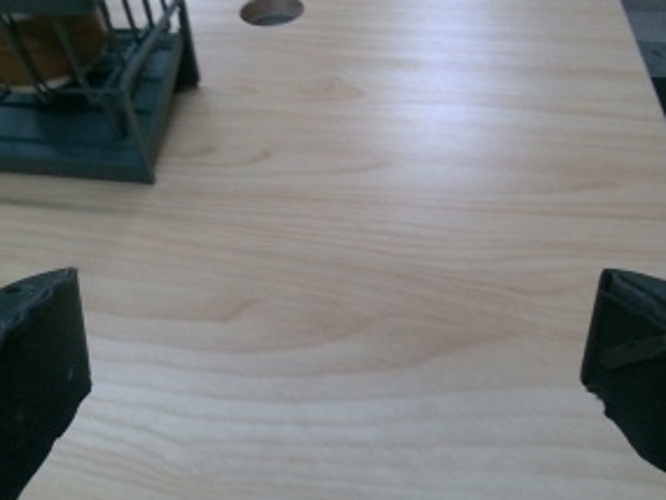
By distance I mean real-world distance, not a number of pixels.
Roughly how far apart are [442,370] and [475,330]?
23 mm

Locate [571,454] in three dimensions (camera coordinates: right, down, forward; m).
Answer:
(0.083, 0.072, 0.184)

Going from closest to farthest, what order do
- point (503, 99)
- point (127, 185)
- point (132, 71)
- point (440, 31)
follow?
point (132, 71)
point (127, 185)
point (503, 99)
point (440, 31)

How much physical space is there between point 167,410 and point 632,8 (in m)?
2.006

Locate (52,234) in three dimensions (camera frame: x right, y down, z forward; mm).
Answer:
(-144, -8, 249)

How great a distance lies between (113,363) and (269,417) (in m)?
0.071

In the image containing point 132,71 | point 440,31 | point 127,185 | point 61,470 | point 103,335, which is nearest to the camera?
point 61,470

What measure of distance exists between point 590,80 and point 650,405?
29.4 cm

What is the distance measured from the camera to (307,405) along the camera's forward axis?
7.66 inches

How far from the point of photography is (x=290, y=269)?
23.4cm

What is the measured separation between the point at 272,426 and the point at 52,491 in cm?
8.2

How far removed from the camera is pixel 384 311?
0.723 feet

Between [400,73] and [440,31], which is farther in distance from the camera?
[440,31]

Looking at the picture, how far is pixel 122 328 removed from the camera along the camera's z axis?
0.706 ft

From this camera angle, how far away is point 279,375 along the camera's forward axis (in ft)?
0.663

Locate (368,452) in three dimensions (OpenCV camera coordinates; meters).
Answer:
(0.012, 0.073, 0.184)

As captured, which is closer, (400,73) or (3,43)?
(3,43)

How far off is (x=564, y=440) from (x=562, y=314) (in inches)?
2.10

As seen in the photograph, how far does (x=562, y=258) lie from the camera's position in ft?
0.777

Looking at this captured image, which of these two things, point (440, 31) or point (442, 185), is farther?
point (440, 31)

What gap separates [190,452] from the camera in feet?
0.601

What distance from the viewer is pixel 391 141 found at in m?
0.288

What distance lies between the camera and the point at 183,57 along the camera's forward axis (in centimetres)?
30.7
